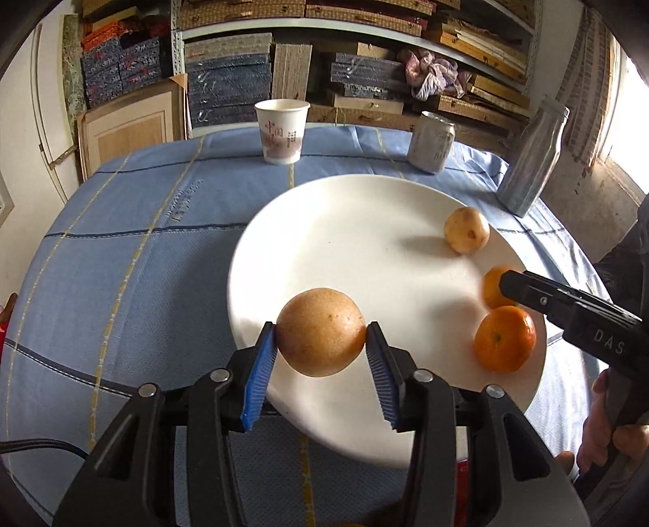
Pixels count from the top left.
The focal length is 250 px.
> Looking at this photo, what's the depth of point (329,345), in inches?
4.0 in
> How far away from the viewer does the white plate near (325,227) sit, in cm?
22.1 cm
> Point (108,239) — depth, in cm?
20.5 cm
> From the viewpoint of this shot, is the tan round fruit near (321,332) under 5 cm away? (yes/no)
no
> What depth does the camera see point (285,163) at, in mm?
321 mm
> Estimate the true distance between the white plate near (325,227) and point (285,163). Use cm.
15.7 cm
